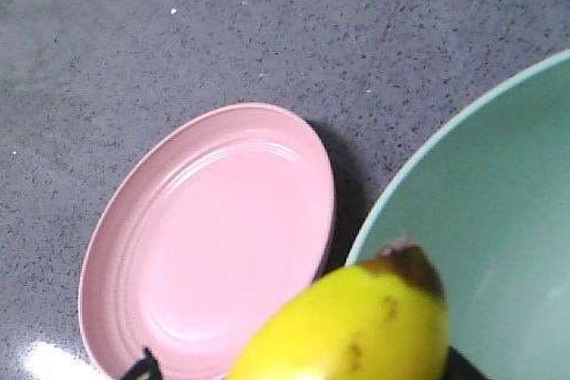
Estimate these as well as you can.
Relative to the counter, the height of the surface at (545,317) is 1.7 centimeters.
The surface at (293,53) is 0.0 centimeters above the counter.
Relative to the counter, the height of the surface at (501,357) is 2.2 centimeters.
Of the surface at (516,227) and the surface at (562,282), the surface at (516,227) is higher.
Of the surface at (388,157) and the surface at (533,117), the surface at (533,117) is higher.
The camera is 25.1 centimeters above the counter.
